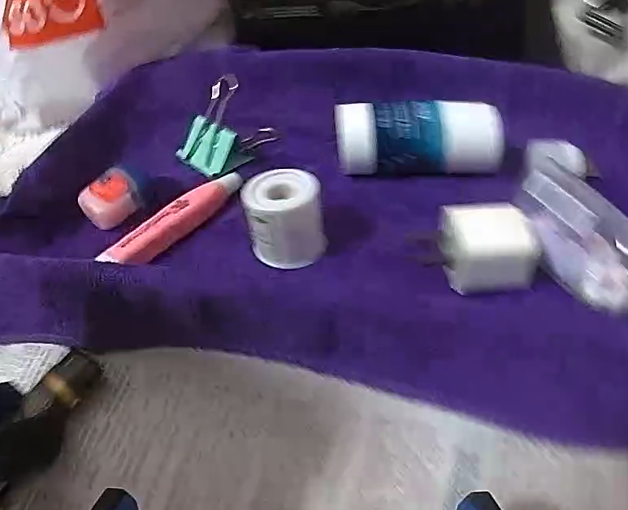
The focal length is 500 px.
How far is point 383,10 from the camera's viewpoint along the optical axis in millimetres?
315

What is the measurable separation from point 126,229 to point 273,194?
8.7cm

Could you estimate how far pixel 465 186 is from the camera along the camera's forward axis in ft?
0.776

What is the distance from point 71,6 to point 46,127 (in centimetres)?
13.1

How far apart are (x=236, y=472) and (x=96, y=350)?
0.083 meters

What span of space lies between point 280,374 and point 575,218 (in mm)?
126

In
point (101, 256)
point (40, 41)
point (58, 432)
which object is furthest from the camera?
point (40, 41)

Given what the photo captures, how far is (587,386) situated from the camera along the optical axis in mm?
130

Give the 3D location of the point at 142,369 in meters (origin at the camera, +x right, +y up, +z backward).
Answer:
(-0.066, -0.042, -0.180)

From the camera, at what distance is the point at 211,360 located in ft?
0.586

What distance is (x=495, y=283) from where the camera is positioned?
18.1 centimetres

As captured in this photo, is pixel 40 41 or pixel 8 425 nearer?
pixel 8 425

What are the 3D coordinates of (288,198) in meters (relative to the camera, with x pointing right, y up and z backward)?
(-0.010, 0.023, -0.203)

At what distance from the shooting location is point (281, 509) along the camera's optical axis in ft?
0.446

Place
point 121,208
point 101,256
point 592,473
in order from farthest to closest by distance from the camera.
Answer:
point 121,208
point 101,256
point 592,473

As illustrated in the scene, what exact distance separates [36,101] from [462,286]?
1.144 ft

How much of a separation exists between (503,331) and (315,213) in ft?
0.293

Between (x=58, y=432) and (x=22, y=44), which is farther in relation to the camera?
(x=22, y=44)

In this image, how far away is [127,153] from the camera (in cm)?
29.6

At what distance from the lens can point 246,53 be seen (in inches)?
12.46

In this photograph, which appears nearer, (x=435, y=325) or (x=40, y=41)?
(x=435, y=325)

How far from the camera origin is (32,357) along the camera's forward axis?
0.191 m

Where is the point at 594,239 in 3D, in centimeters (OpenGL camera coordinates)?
(10.3, 1.1, -16.5)
